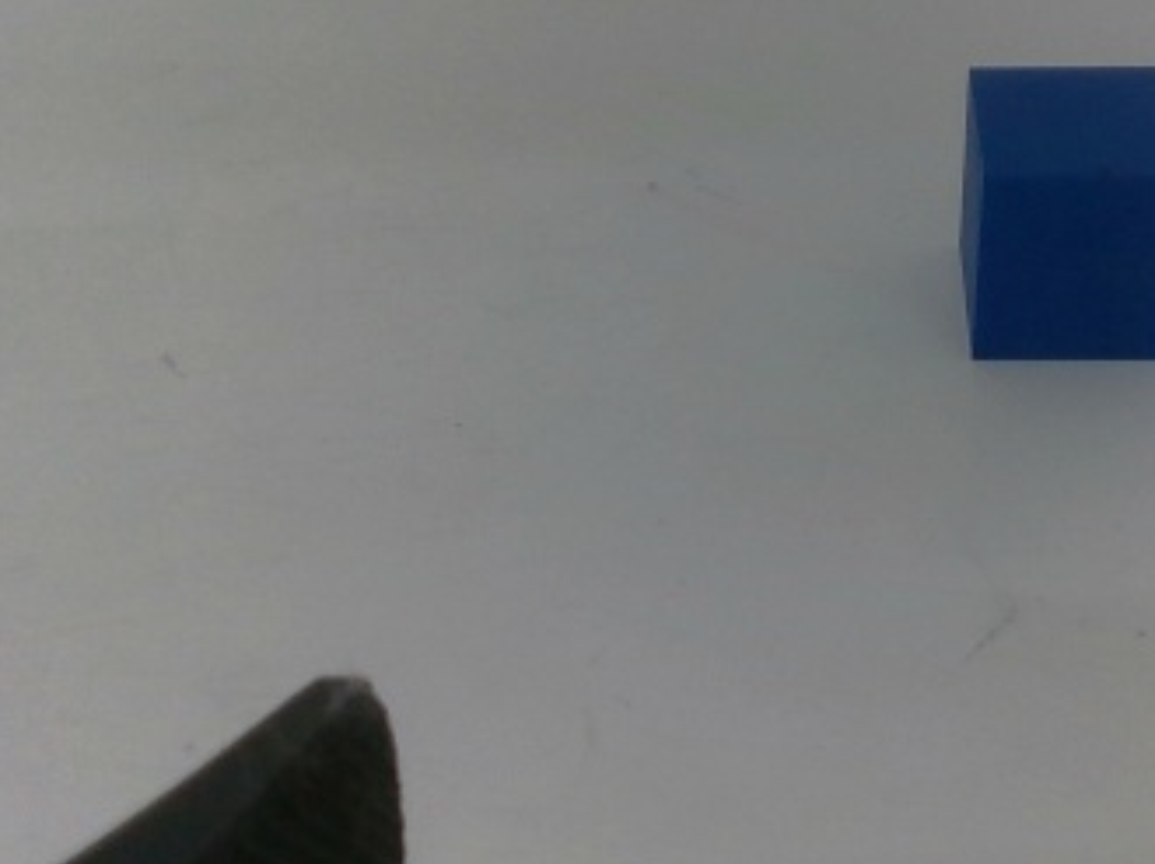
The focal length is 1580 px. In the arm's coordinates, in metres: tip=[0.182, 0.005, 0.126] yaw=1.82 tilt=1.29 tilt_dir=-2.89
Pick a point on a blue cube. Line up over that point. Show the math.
Blue cube: pixel (1086, 208)
Where the gripper would land: below the picture
Error right in the picture ≈ 0.055 m
Error up in the picture ≈ 0.222 m
Picture right, in the arm's axes = (cos(yaw), sin(yaw)) = (cos(1.82), sin(1.82)) = (-0.247, 0.969)
Picture up, in the arm's axes = (-sin(yaw), cos(yaw)) = (-0.969, -0.247)
Move = error right × picture right + error up × picture up = 0.055 × (-0.247, 0.969) + 0.222 × (-0.969, -0.247) = (-0.229, -0.002) m
Target = tip + move = (0.182, 0.005) + (-0.229, -0.002) = (-0.047, 0.003) m
Length of the move = √((-0.229)² + (-0.002)²) = 0.229 m
Lined up before moving (within 0.02 m)? 0.229 ≥ 0.02, so no
